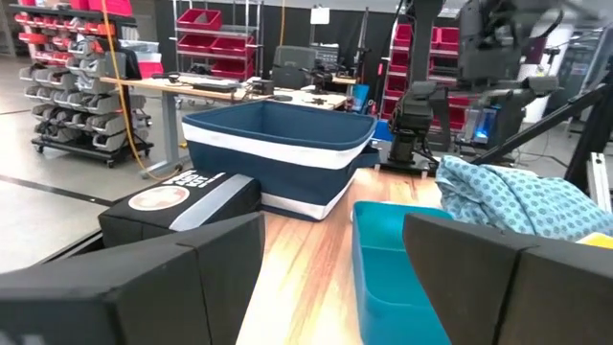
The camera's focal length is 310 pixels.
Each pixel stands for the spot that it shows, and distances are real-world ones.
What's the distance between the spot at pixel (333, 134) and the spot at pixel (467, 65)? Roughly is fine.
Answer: Estimated: 29 cm.
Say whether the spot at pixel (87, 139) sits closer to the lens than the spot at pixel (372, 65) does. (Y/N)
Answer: Y
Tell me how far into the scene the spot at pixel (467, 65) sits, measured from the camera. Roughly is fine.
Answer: Looks like 43 cm.
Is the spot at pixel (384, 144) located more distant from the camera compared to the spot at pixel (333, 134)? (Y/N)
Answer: Y
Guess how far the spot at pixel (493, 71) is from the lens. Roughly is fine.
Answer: Approximately 41 cm.
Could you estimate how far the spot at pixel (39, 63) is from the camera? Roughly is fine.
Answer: 249 cm.
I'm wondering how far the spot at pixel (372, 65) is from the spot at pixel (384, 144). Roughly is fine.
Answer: 308 cm or so.
